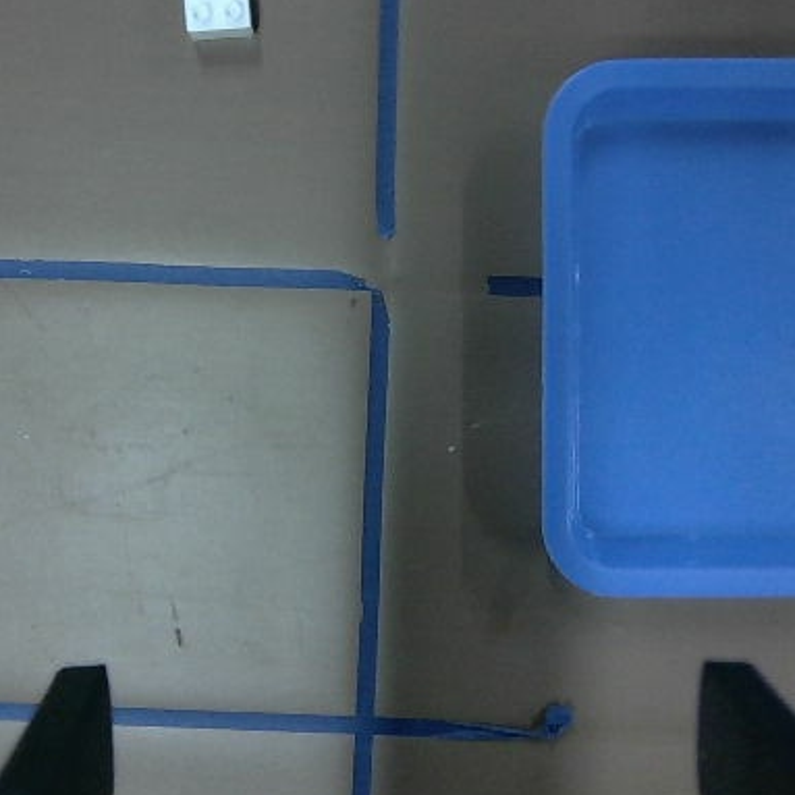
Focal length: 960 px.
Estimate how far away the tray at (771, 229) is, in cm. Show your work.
Real size ≈ 26.7 cm
Opposite edges: (769, 61), (769, 594)
Size in pixels = 594 - 61 = 533 px
Distance = focal length × real size / size in pixels = 960 × 26.7 / 533 = 48.1 cm
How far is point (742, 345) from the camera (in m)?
0.509
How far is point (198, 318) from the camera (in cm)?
51.3
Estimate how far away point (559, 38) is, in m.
0.502
